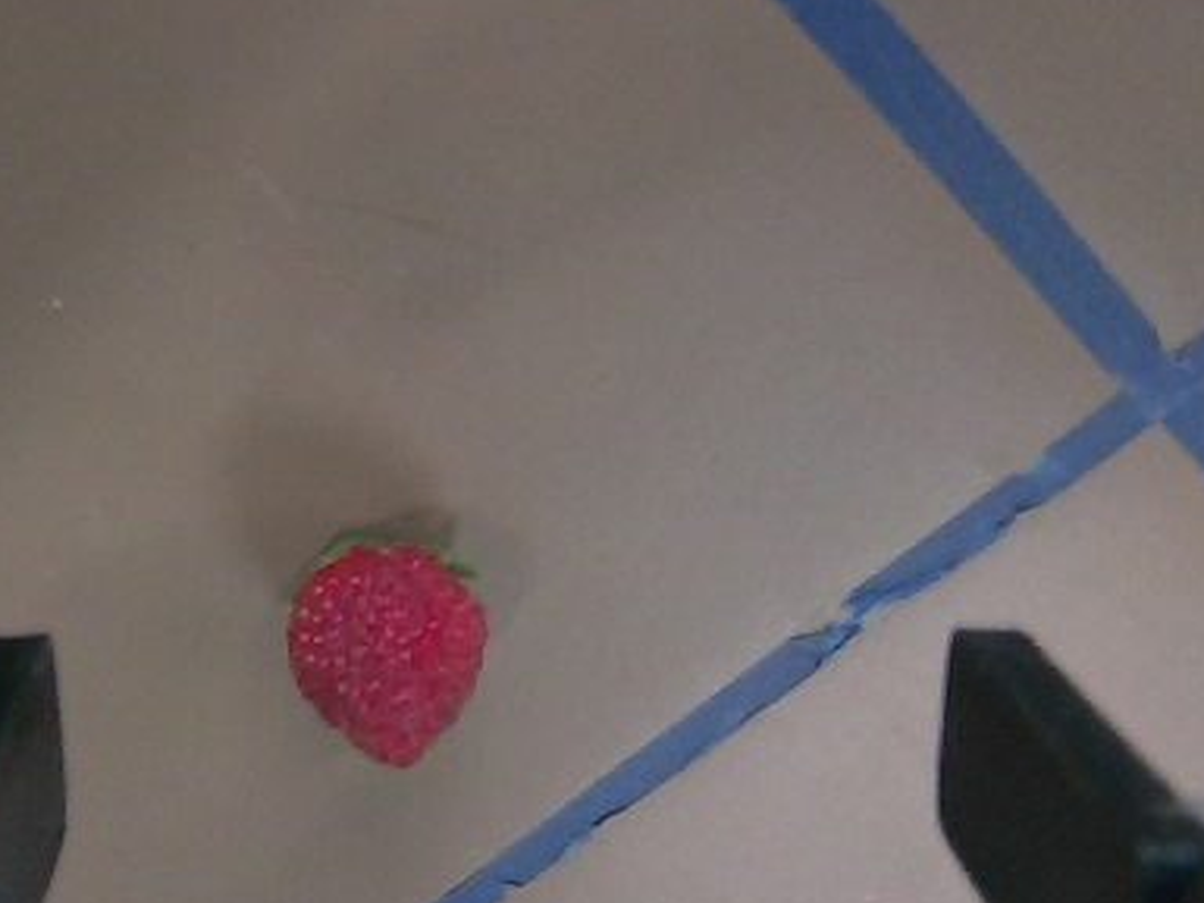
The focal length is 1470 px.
How wide should I open the fingers to get around the strawberry in millimetres?

30 mm

Please report the distance between the lens and the strawberry. I need it in millimetres.

218 mm

